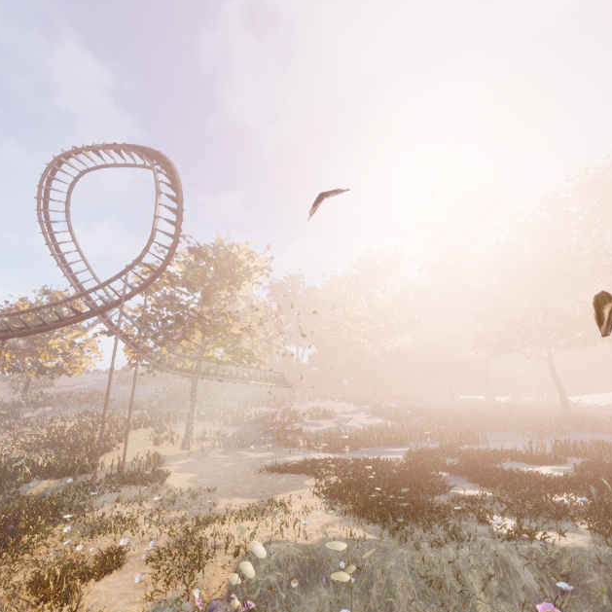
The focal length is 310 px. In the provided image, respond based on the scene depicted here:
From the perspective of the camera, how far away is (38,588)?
7559 millimetres

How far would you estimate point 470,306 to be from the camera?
2052 inches

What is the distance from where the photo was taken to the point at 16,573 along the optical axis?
8.64m

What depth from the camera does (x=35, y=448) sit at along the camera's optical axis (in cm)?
2790

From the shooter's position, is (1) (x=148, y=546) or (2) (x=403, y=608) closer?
(2) (x=403, y=608)

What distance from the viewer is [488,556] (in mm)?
7373

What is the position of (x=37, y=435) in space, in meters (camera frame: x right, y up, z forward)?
(-26.89, -12.99, 31.11)

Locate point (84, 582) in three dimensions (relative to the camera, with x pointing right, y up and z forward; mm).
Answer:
(-5798, -7229, 8095)

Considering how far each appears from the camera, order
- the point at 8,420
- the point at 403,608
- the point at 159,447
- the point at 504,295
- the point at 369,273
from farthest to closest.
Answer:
the point at 369,273, the point at 504,295, the point at 8,420, the point at 159,447, the point at 403,608

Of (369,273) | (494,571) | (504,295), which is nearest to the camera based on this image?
(494,571)

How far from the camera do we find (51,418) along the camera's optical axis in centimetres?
3652

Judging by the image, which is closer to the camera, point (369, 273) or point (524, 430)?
point (524, 430)

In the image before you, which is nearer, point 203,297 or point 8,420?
point 203,297

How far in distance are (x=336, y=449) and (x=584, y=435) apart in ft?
83.4

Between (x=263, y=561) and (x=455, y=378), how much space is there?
80765mm

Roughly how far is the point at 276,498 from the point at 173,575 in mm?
6680

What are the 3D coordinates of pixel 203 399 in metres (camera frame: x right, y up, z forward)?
(-17.57, -16.12, 53.39)

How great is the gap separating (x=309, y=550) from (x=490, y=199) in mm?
60458

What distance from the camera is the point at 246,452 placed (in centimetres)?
2690

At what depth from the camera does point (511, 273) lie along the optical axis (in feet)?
137

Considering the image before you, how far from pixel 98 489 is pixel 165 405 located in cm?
3423

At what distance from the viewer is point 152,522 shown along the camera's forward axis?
1125 centimetres

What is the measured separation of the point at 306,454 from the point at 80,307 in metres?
31.7
